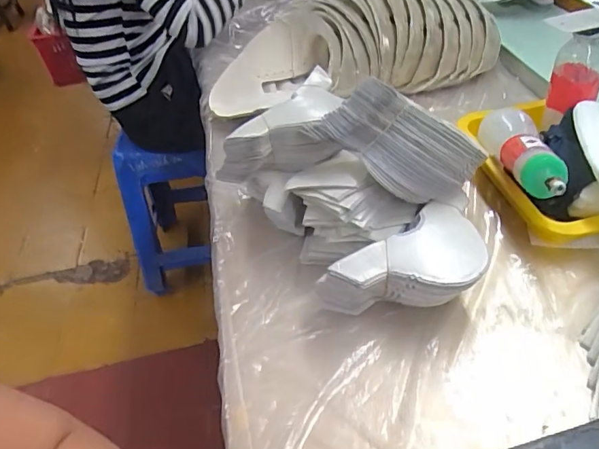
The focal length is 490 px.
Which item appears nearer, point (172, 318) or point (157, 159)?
point (157, 159)

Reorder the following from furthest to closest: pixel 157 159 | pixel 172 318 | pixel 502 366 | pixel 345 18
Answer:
pixel 172 318
pixel 157 159
pixel 345 18
pixel 502 366

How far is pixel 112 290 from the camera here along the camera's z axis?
1557 mm

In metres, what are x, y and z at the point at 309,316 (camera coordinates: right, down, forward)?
(0.011, 0.093, 0.498)

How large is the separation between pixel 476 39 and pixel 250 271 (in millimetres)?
545

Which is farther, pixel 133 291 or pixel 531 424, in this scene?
pixel 133 291

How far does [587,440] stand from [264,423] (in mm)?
253

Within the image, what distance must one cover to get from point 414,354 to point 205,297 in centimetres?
113.2

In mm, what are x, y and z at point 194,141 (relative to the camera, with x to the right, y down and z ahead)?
(-241, -194, 1169)

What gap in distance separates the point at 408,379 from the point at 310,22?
592mm

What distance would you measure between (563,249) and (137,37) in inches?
35.98

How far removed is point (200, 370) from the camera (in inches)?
50.45

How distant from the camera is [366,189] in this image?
487 millimetres

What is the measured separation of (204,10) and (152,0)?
0.105 meters

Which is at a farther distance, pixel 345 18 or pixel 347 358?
pixel 345 18

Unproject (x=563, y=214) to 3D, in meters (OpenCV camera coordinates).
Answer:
(0.300, -0.011, 0.528)

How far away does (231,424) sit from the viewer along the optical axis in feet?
1.406

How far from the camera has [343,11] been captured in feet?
2.373

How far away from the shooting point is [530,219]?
52.0 cm

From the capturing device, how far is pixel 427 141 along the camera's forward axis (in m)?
0.453

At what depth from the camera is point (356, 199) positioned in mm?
477

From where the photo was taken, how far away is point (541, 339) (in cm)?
44.2

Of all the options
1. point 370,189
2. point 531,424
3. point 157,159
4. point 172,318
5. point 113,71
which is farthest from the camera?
point 172,318
